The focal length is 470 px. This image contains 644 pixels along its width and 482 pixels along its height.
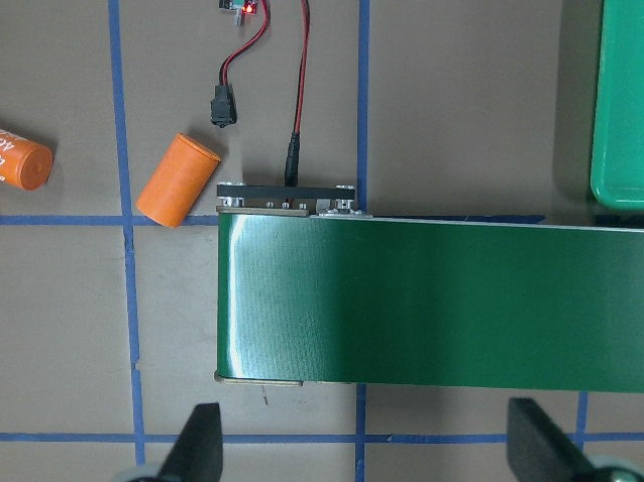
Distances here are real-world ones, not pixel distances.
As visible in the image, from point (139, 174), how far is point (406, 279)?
0.298 meters

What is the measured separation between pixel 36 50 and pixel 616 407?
72.1 cm

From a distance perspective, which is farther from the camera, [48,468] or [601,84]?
[48,468]

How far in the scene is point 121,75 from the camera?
480 mm

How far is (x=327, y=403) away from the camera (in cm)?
52.4

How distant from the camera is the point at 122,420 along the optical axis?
530mm

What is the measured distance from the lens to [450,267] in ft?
1.371

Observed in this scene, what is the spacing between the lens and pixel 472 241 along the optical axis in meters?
0.415

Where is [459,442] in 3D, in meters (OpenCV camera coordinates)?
(0.153, 0.224, 0.519)

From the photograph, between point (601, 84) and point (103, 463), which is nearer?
point (601, 84)

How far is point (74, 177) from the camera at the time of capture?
495 mm

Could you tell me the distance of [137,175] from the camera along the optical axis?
495mm

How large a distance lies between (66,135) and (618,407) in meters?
0.660

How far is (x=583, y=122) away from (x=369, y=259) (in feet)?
0.892

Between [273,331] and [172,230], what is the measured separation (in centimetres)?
16.7

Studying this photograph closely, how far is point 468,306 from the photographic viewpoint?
1.384 ft

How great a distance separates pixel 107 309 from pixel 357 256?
289 mm

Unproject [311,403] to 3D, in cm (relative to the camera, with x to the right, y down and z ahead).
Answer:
(-1.2, 18.3, 52.4)

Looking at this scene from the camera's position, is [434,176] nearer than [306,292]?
No

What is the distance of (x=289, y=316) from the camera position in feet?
1.395

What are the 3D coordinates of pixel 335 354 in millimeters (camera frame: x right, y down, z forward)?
(13, 104, 428)
